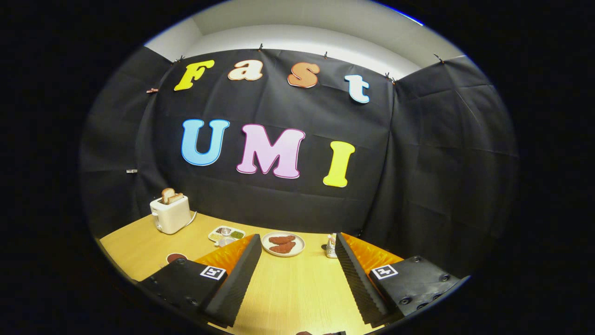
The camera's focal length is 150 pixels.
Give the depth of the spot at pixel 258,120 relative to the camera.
77 centimeters

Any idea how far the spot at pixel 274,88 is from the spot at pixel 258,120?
26 centimeters

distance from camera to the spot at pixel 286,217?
84 centimeters

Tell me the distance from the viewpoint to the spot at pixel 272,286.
36 centimeters

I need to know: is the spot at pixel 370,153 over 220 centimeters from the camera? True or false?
false

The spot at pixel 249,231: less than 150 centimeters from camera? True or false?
true

